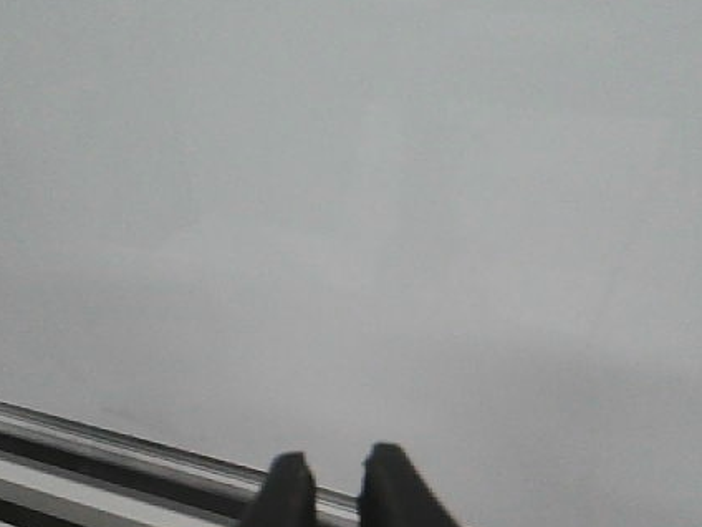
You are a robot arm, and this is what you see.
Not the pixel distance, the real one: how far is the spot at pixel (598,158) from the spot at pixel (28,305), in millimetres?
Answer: Estimated: 284 mm.
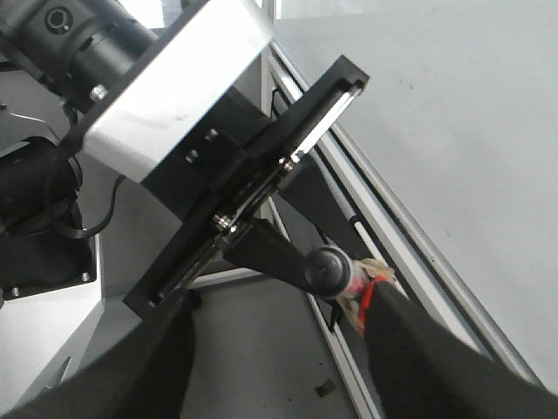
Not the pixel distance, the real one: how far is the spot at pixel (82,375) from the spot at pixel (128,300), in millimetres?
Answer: Estimated: 134 mm.
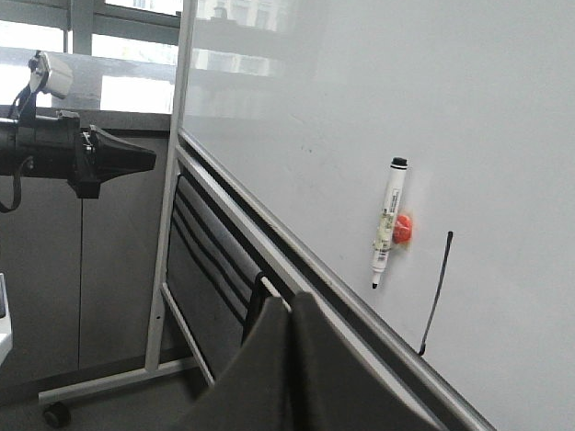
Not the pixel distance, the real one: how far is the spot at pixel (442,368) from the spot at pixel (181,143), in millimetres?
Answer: Estimated: 752 mm.
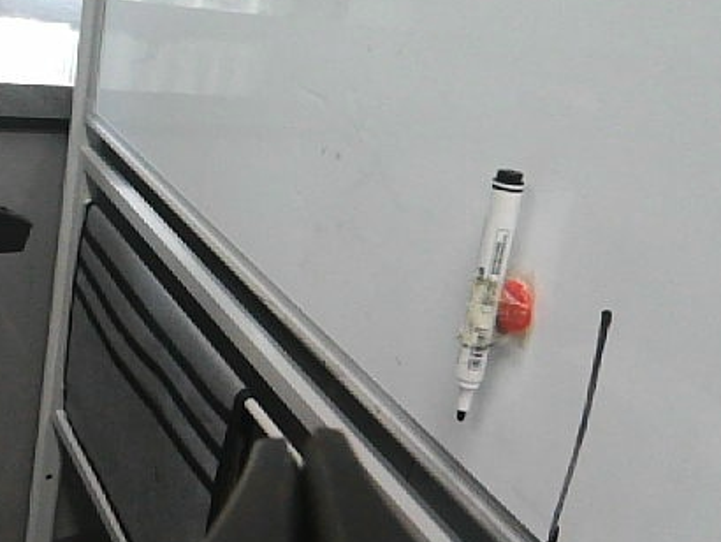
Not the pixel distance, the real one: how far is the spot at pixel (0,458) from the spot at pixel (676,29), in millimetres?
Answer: Estimated: 1088 mm.
